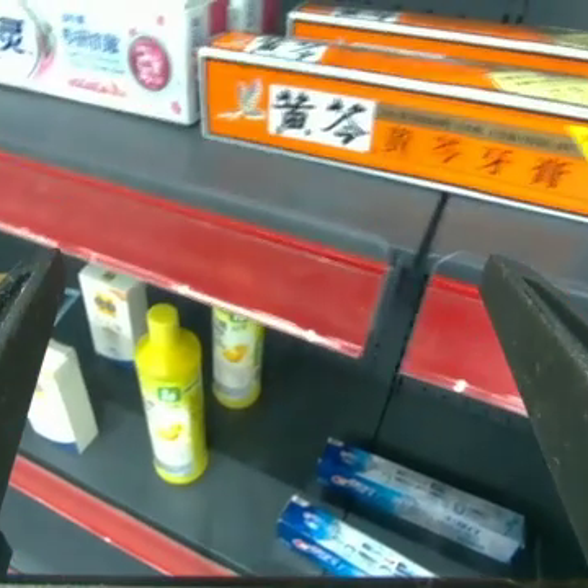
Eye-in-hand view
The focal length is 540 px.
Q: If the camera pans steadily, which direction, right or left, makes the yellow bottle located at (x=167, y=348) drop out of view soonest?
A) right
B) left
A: A)
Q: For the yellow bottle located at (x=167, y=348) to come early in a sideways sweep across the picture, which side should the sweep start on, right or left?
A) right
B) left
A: B)
